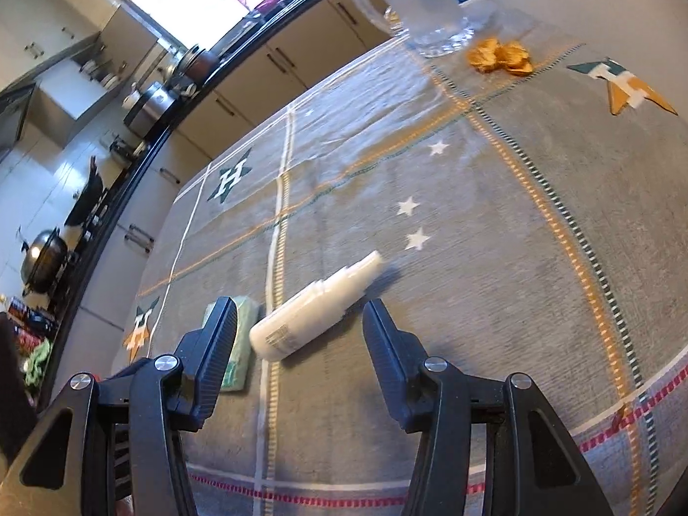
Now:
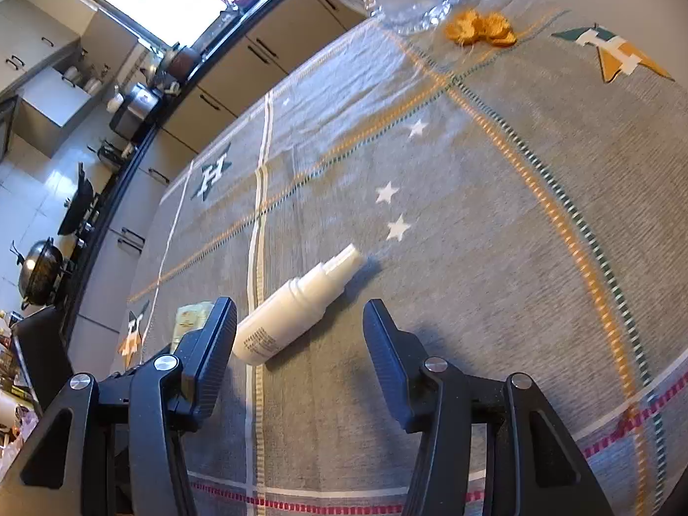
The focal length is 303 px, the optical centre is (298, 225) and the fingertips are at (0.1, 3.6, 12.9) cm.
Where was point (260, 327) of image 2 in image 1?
[283, 324]
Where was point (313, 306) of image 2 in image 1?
[337, 306]
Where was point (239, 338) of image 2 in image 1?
[259, 334]
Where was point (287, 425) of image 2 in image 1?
[301, 421]
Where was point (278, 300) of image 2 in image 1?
[302, 300]
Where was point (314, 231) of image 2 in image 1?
[336, 238]
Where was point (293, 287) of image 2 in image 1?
[317, 288]
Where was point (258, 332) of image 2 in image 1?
[281, 329]
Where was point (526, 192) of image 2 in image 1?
[536, 212]
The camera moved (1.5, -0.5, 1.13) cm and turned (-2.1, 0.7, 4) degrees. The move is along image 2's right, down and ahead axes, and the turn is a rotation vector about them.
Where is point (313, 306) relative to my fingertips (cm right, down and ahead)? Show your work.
Match in image 1: (337, 306)
Lens distortion: small
Corrected for the turn = (337, 306) rotated by (2.1, -0.7, -4) degrees = (338, 291)
Disparity in x = 338 − 313 = 25 px
Pixels from centre = 338 − 298 = 40 px
Depth = (focal length × move right − pixels from centre × move ahead) / disparity = (303 × 1.5 − 40 × 1.13) / 25 = (454.5 − 45.2) / 25 = 409.3 / 25 = 16.4 cm
Right of the camera = (x − centre x) × depth / focal length = (313 − 298) × 16.4 / 303 = 0.8 cm
Down from the camera = (y − centre y) × depth / focal length = (306 − 225) × 16.4 / 303 = 4.4 cm
Offset = (right, down, depth) − fingertips = (0.8, 4.4, 16.4) − (0.1, 3.6, 12.9) = (0.7, 0.8, 3.5) cm
Between the fingers? no
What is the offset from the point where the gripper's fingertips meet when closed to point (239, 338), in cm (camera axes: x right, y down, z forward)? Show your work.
Match in image 1: (259, 334)
Lens distortion: too large to triangulate
Depth by eye ≈ 17.4 cm
Right of the camera ≈ -3.6 cm
Down from the camera ≈ 6.9 cm
Offset = (right, down, depth) − fingertips = (-3.6, 6.9, 17.4) − (0.1, 3.6, 12.9) = (-3.7, 3.3, 4.5) cm
Between the fingers? no
